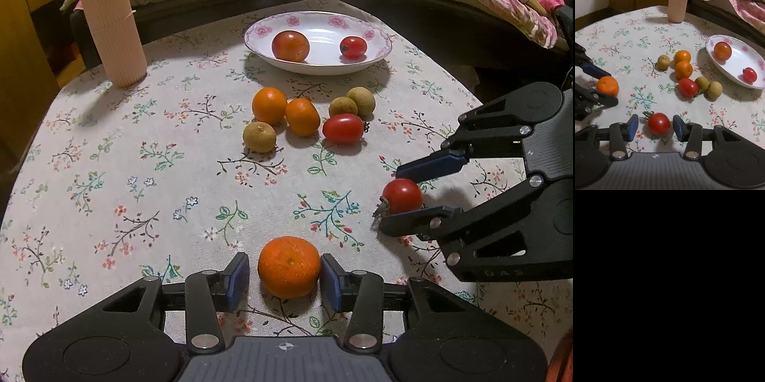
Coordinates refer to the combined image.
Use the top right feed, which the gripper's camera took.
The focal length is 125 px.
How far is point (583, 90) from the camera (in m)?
0.120
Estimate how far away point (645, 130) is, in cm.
15.9
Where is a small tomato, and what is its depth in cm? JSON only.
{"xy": [658, 124], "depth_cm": 12.8}
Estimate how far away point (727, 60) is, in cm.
24.9
